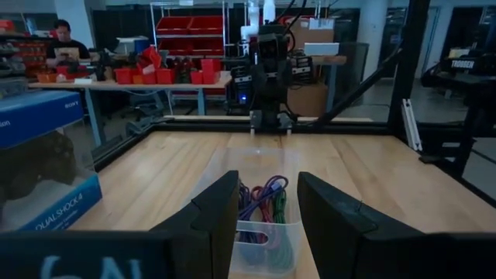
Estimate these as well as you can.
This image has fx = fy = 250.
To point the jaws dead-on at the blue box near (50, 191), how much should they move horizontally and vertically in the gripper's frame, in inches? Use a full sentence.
To line the gripper up with the blue box near (50, 191) in its own frame, it should move 11.3 in left and 5.0 in down.
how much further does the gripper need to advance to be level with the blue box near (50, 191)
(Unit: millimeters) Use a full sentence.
Ignoring sideways offset, the blue box near (50, 191) is ahead of the fingertips along the approach axis by 203 mm.
